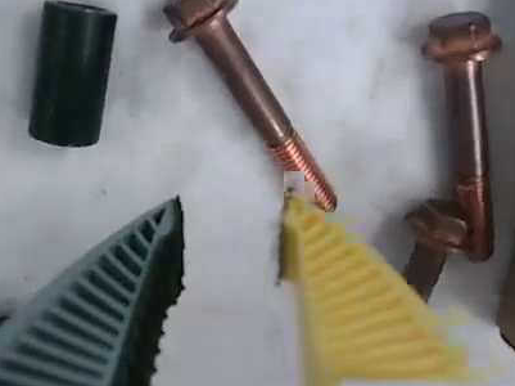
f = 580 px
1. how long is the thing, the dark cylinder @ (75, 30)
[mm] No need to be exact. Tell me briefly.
Tip to tip, the dark cylinder @ (75, 30) measures about 38 mm.
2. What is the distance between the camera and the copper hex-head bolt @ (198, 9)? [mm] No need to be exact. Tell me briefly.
The copper hex-head bolt @ (198, 9) sits 157 mm from the camera.
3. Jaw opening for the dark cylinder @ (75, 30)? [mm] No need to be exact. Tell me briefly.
The span of the dark cylinder @ (75, 30) from edge to edge is 19 mm.
